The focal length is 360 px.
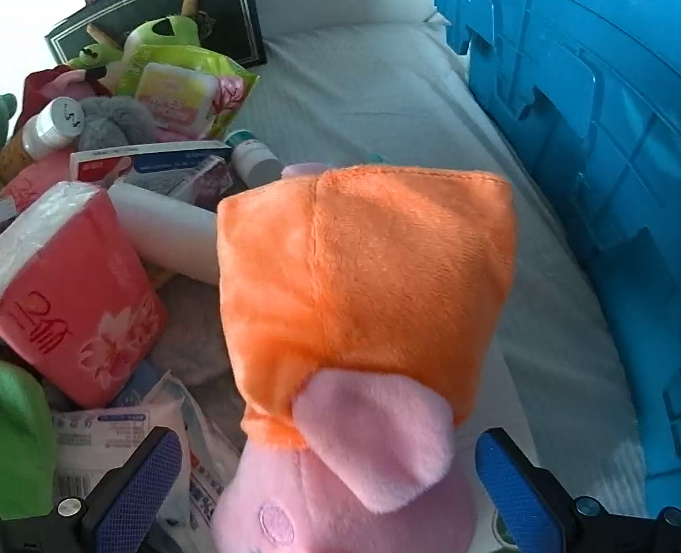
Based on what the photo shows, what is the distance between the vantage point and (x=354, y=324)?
103mm

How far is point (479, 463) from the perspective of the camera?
10.0 centimetres

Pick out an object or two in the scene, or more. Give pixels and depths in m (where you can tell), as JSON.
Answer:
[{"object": "orange dress", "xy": [365, 308], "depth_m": 0.104}, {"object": "red tissue pack", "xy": [65, 296], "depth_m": 0.136}, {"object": "blue crate", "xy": [655, 221]}]

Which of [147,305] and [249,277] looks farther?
[147,305]

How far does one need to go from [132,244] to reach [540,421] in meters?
0.27

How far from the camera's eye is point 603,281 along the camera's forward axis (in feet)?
0.69

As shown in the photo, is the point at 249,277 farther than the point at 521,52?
No

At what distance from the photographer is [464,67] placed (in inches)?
16.38

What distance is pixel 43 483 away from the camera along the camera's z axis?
0.371 ft

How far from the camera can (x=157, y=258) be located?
20.7 cm

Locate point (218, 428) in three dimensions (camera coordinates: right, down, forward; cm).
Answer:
(-7.2, 8.8, 18.8)

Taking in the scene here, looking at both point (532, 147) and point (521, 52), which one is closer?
point (521, 52)

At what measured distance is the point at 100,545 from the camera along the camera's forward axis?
4.7cm

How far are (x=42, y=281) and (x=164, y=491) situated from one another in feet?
0.37

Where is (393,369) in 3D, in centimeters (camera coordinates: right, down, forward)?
(1.6, 2.7, 10.1)

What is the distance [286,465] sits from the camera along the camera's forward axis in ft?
0.34

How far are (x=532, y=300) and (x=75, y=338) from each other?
0.938ft

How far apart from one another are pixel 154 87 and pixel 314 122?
6.66 inches
